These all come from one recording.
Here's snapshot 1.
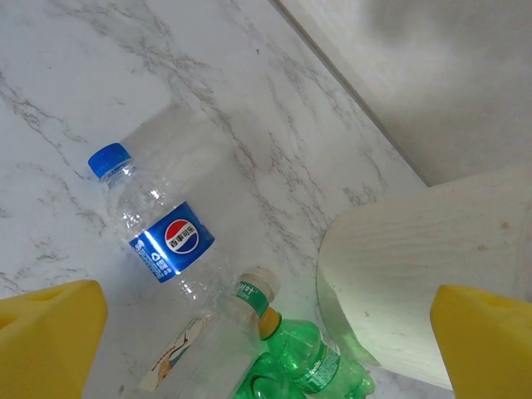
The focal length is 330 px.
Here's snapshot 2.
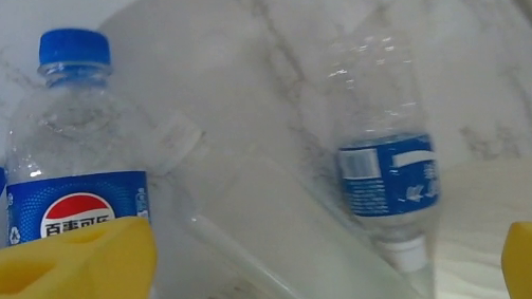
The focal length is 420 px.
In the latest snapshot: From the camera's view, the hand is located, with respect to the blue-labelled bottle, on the left.
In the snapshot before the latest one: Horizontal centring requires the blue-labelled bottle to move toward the right.
